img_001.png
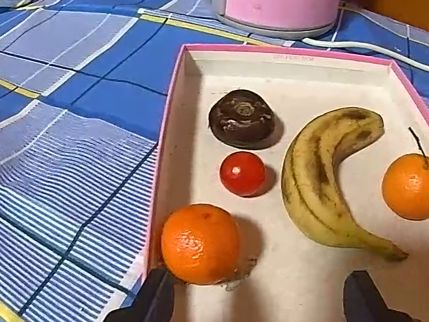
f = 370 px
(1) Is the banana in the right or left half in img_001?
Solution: right
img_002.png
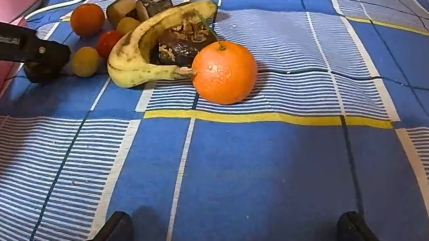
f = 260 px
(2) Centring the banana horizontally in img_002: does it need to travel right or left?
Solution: right
